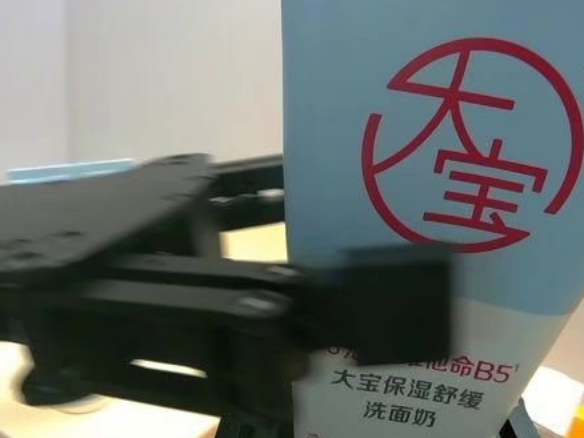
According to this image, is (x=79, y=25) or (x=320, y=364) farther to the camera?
(x=79, y=25)

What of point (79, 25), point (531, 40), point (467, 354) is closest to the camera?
point (531, 40)

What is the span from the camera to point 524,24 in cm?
7.5

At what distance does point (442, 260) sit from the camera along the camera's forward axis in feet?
0.30

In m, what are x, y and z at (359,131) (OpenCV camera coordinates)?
(0.012, -0.015, 0.090)

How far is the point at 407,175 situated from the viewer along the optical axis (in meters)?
0.09

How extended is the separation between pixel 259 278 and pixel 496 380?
5.3cm

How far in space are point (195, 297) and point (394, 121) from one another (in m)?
0.04

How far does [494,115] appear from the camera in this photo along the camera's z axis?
0.08m

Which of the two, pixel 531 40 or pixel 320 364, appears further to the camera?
pixel 320 364

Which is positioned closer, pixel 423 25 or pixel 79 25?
pixel 423 25

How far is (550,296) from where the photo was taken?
94 millimetres

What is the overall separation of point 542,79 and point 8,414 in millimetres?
406

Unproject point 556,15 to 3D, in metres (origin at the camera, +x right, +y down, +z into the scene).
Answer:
(0.038, -0.029, 0.074)

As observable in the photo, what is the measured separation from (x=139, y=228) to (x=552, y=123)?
73 millimetres

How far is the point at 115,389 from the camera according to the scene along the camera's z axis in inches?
3.63

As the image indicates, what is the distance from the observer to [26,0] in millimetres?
707

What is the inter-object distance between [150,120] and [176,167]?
0.57 metres

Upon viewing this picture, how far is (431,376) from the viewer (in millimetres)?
104

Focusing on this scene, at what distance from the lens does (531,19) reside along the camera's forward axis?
7.5cm

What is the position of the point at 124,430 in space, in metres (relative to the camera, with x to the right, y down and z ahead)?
(-0.115, 0.146, 0.362)

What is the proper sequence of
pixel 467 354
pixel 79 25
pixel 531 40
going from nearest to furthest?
pixel 531 40
pixel 467 354
pixel 79 25

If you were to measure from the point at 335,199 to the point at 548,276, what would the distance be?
0.04 m
